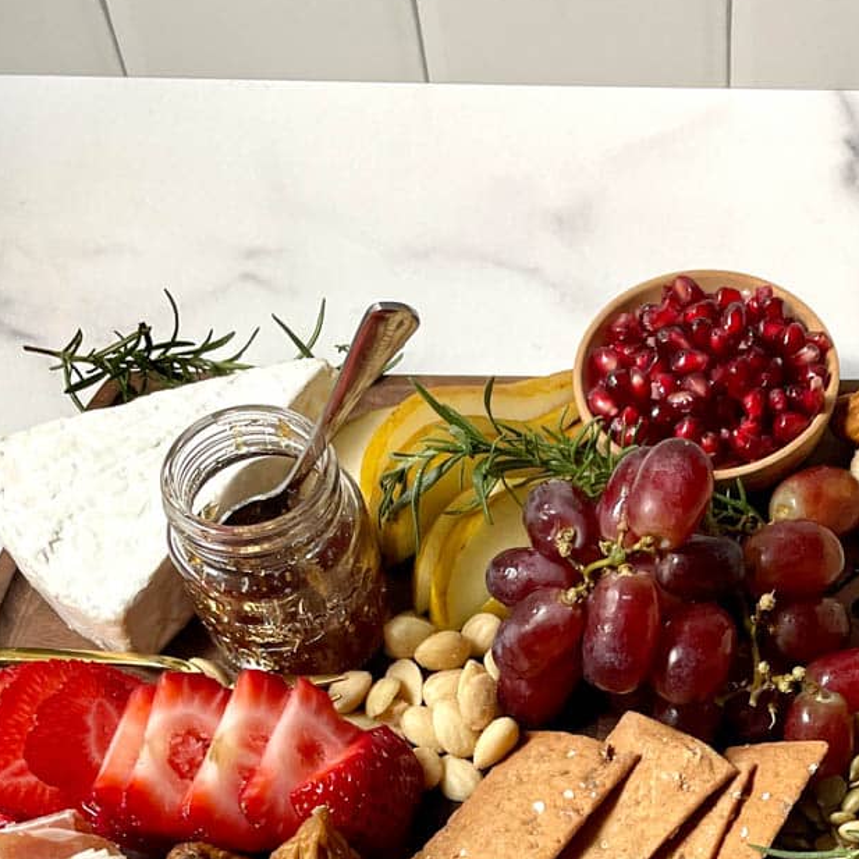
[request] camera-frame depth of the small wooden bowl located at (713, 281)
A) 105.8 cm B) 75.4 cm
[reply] B
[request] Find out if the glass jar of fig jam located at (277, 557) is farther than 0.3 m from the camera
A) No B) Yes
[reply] B
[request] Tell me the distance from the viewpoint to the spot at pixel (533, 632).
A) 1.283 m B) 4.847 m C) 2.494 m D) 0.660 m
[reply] D
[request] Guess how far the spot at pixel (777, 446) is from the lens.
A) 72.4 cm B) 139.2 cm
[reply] A
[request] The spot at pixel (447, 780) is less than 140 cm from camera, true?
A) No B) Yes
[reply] B
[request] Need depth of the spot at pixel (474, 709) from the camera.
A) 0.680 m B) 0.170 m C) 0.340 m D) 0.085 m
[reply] A
